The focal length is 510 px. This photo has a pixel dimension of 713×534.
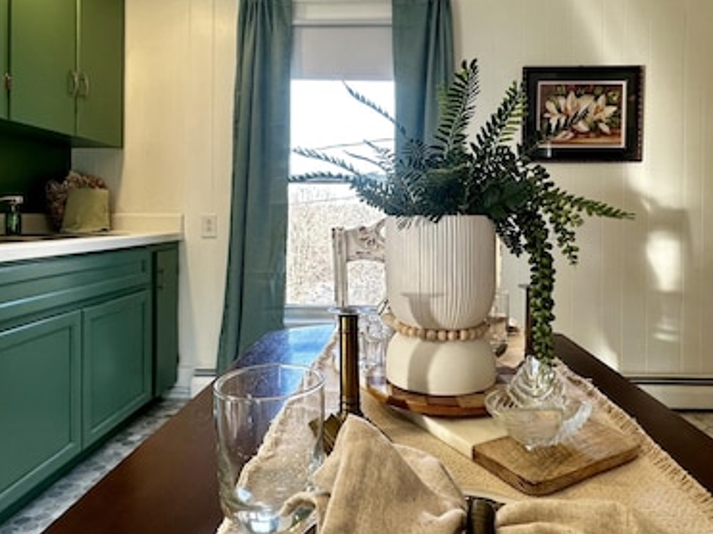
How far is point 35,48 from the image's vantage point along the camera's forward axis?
216 centimetres

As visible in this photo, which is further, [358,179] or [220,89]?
[220,89]

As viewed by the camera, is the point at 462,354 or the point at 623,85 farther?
the point at 623,85

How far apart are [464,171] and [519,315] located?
4.48ft

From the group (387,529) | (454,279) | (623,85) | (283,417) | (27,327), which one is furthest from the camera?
(623,85)

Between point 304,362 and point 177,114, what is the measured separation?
2.14 m

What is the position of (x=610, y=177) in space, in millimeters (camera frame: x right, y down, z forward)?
(1351, -484, 2637)

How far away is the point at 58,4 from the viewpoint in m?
2.28

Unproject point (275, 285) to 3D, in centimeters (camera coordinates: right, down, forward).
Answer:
(-42, 8, 274)

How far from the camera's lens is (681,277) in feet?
8.73

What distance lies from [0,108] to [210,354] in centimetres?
156

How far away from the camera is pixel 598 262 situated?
8.82ft

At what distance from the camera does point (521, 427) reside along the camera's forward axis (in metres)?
0.69

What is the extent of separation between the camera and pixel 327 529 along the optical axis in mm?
367

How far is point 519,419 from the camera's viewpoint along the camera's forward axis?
68 cm

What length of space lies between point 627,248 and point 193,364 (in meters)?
2.45

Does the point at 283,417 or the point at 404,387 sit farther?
the point at 404,387

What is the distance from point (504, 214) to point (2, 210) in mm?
2521

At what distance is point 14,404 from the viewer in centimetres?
178

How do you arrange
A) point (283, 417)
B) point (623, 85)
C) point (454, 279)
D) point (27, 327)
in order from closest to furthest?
point (283, 417) → point (454, 279) → point (27, 327) → point (623, 85)

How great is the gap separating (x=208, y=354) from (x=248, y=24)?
71.3 inches

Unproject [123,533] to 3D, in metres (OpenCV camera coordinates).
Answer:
(-0.25, 0.29, 0.61)

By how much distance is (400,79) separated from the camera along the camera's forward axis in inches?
101
